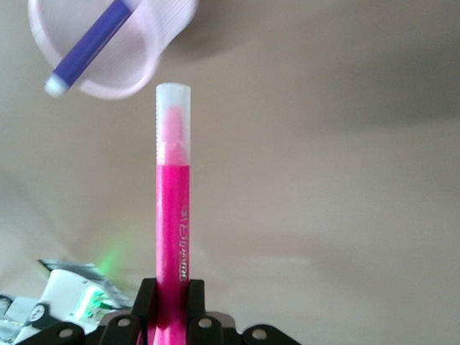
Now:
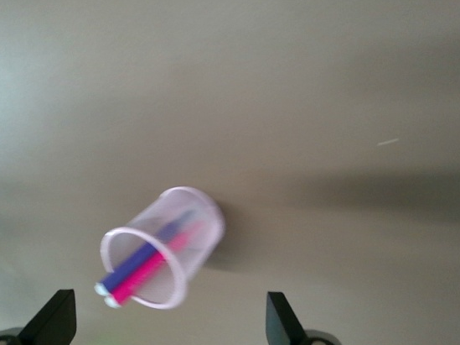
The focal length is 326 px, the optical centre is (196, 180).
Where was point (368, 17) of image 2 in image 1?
out of view
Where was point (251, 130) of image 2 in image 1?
out of view
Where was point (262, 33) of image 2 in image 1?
out of view
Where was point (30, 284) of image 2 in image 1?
[12, 179]
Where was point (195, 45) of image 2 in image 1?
out of view
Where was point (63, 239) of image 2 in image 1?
[18, 101]
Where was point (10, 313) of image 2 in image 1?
[11, 223]
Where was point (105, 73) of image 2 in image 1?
out of view
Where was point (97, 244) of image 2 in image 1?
hidden
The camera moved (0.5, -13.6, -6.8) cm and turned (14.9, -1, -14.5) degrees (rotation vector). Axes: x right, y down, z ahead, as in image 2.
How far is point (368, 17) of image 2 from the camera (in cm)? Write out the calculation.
Same point in image 1: out of view, so can't triangulate
Depth by eye: about 21.7 cm
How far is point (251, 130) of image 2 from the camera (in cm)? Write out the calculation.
Same point in image 1: out of view, so can't triangulate
Depth by eye: about 28.8 cm
